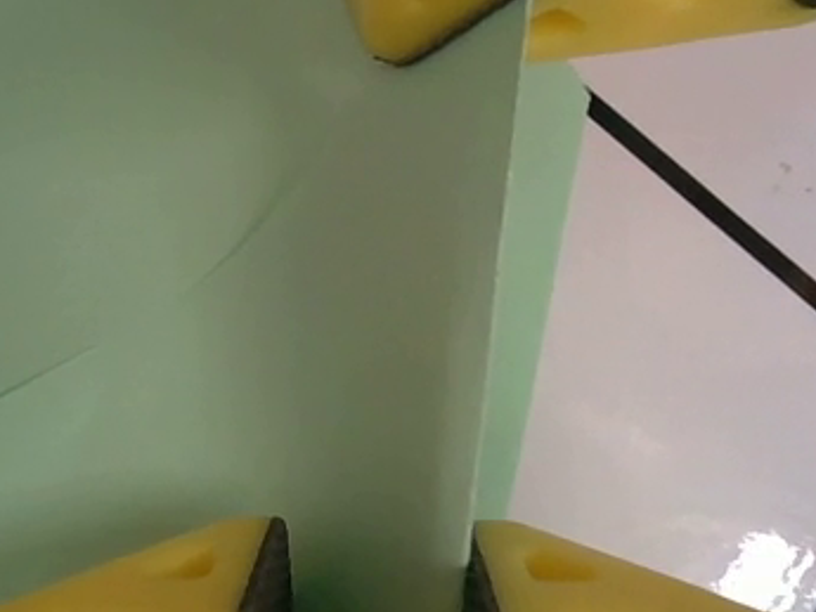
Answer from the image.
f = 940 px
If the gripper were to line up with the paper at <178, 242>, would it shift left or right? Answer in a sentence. The lateral correction needed for the paper at <178, 242> is to the left.
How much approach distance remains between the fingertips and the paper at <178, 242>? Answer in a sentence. Looking down the gripper's axis, the fingertips are behind the paper at <178, 242> by 0.037 meters.
